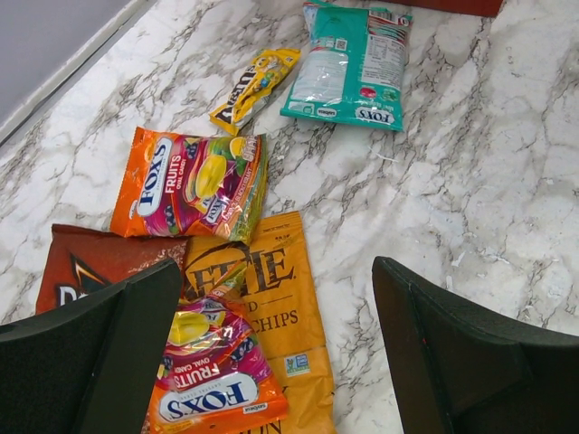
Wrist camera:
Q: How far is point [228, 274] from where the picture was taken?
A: 0.342 metres.
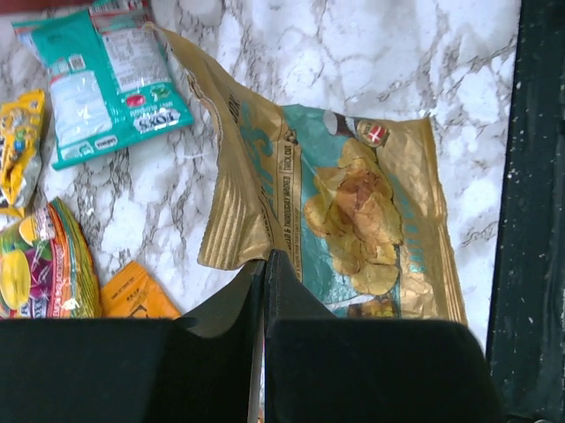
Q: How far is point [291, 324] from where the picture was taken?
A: 0.034 metres.
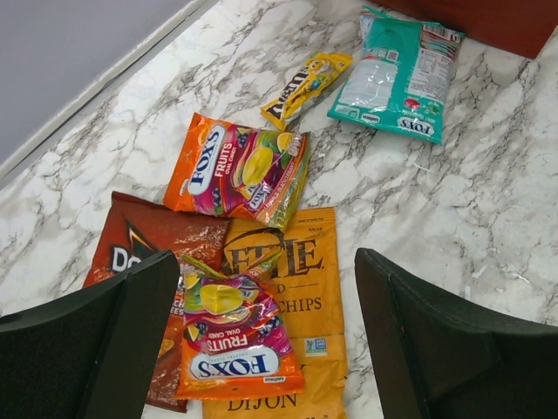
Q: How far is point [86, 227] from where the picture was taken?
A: 0.468 metres.
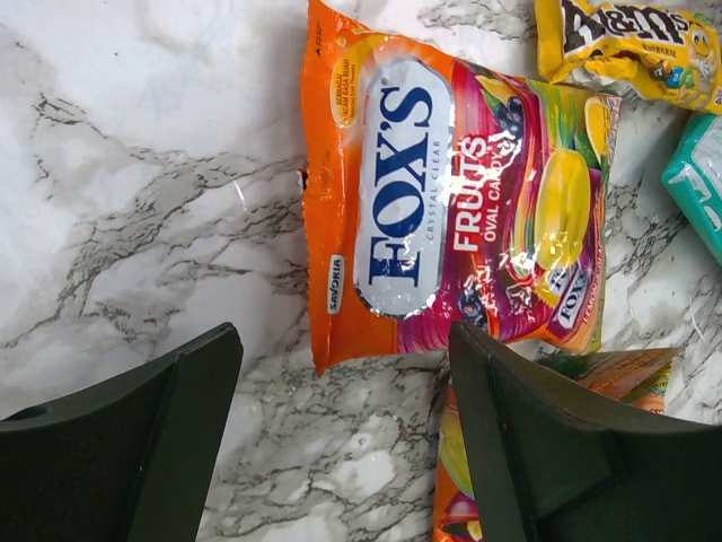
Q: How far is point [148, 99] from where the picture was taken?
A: 0.156 metres.
